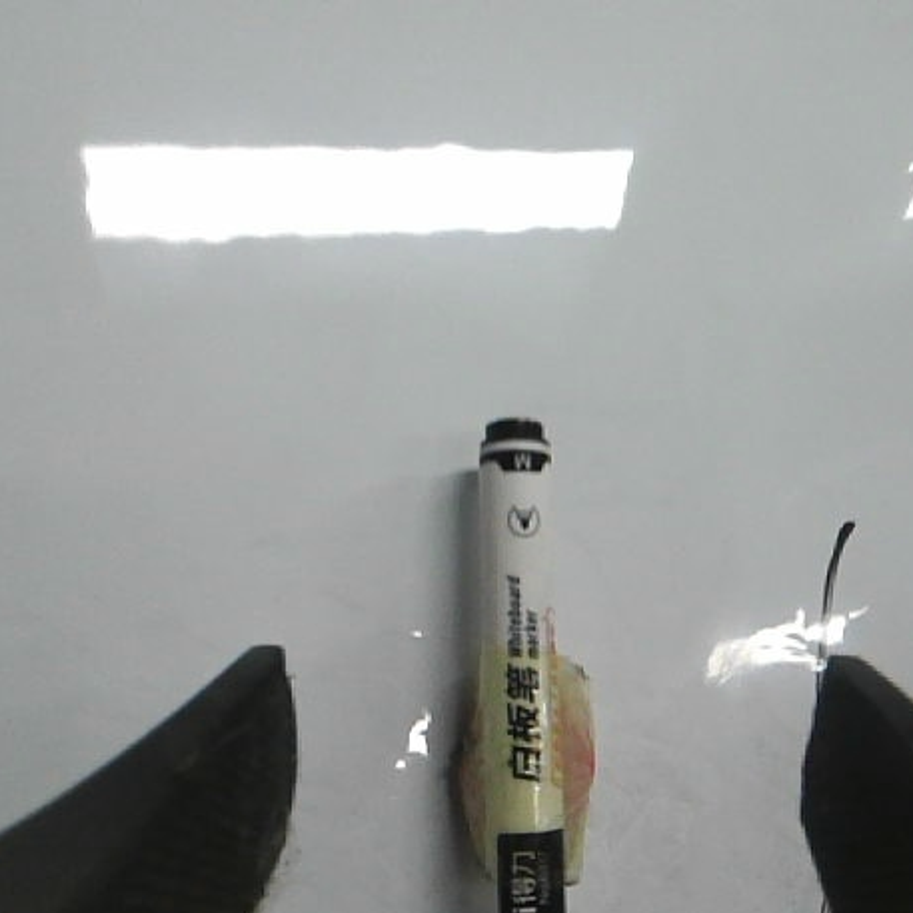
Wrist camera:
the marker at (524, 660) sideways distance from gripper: left by 5 mm
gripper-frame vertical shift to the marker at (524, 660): down by 33 mm
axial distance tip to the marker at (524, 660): 63 mm
